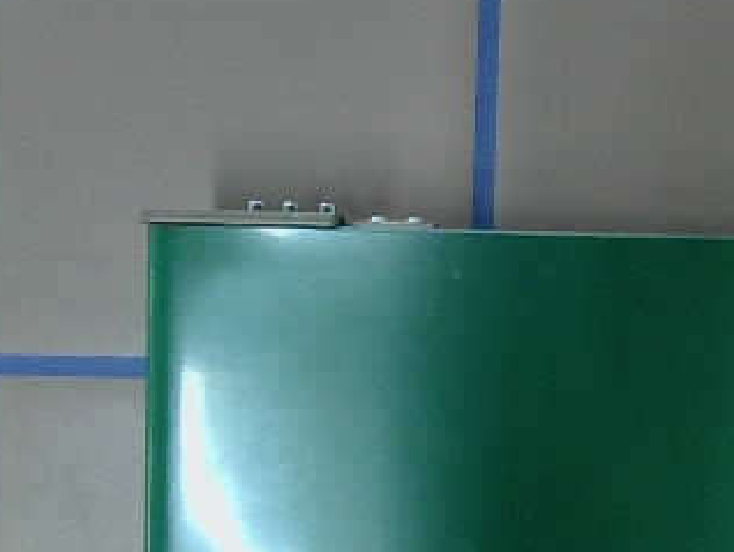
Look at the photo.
Point 730,259 further away than point 86,534?
1: Yes 2: No
-> 2: No
Less than 550 millimeters from the camera: is that where point 474,419 is?
1: No 2: Yes
-> 2: Yes
From the camera, how far is point 225,35?
1: 518 millimeters 2: 214 millimeters 3: 333 millimeters 4: 806 millimeters
-> 1: 518 millimeters
Out of point 511,183 and point 552,273, which one is the farther away?
1: point 552,273 2: point 511,183
-> 2: point 511,183
Give me the depth of point 86,3.
1: 284 millimeters 2: 526 millimeters 3: 153 millimeters 4: 83 millimeters
-> 2: 526 millimeters
How far is point 511,183 away from point 474,419?
1: 127 millimeters 2: 61 millimeters
-> 1: 127 millimeters
